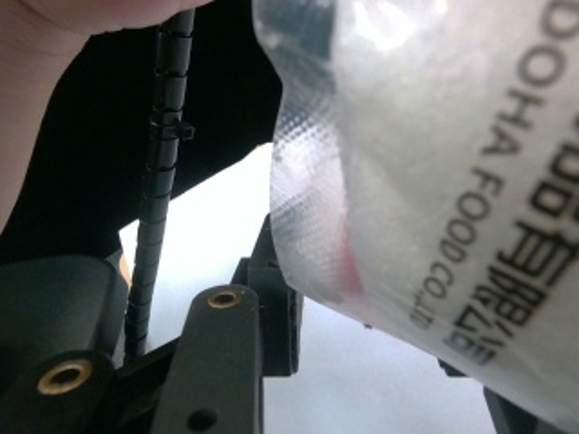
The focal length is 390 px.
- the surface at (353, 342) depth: 22.2 cm
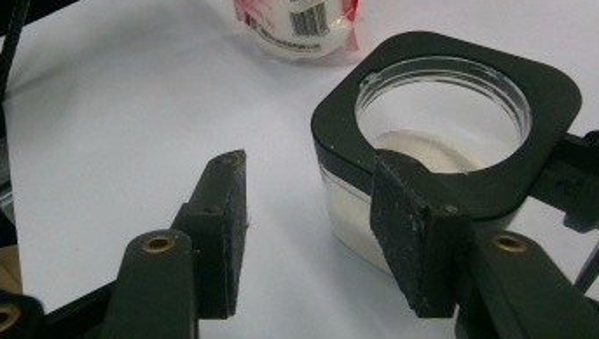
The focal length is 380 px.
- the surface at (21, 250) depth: 23.2 cm
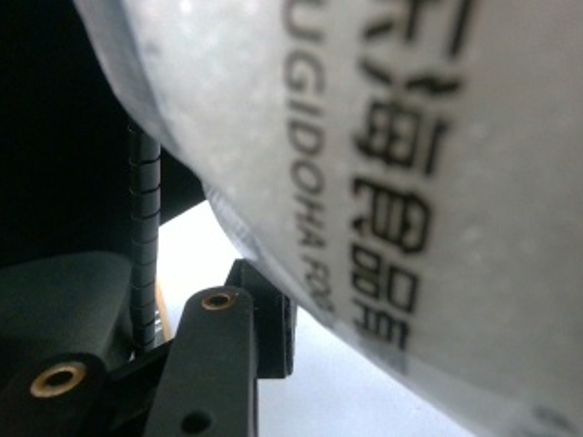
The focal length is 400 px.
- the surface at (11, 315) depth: 18.9 cm
